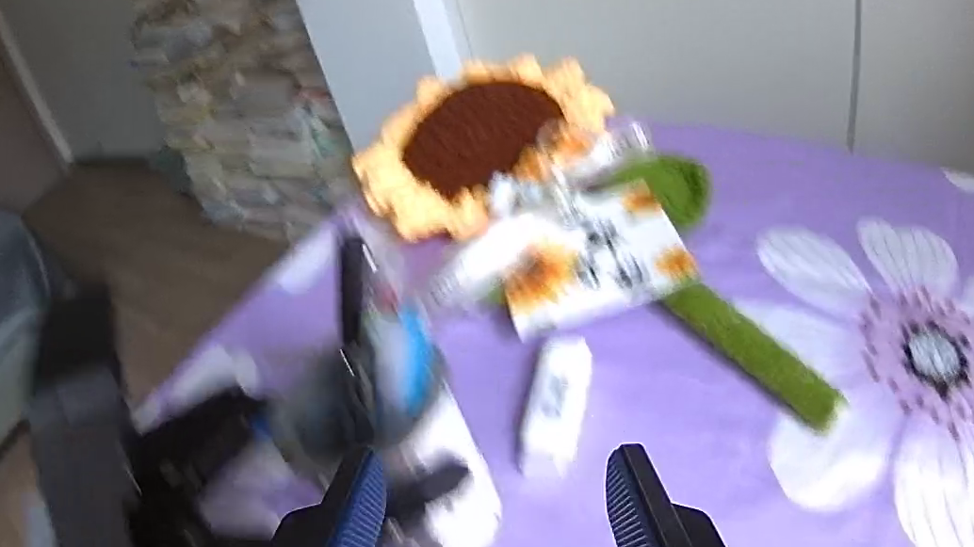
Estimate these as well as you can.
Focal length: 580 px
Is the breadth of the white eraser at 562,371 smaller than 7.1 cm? yep
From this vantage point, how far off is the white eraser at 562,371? 299 mm
